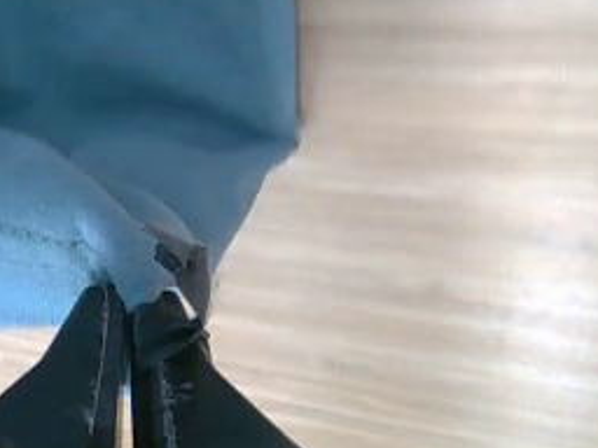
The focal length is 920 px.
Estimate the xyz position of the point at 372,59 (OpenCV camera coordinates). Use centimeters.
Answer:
(1.6, -3.7, 21.0)

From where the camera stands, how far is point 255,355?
300mm

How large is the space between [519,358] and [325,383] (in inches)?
2.52

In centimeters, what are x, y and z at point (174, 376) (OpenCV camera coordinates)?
(-1.4, 1.7, 10.0)

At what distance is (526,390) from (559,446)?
2.5cm

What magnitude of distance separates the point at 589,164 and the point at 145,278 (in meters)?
0.116

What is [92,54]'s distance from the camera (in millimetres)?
223

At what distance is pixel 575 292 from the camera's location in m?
0.240

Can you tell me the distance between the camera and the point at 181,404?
0.301 ft

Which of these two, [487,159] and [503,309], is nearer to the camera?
[487,159]

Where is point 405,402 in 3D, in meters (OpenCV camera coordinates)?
(0.031, 0.054, 0.291)

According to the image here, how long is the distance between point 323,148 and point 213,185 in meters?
0.034

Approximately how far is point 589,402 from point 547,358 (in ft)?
0.063

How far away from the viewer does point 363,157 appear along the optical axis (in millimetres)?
230

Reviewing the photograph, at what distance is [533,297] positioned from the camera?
9.64 inches

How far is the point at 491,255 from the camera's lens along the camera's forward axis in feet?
0.786

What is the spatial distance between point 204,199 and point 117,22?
0.162 ft

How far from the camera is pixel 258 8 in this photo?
20.4cm

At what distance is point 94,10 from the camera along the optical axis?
217 mm

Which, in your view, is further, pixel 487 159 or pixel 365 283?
pixel 365 283

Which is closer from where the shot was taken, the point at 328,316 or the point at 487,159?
the point at 487,159
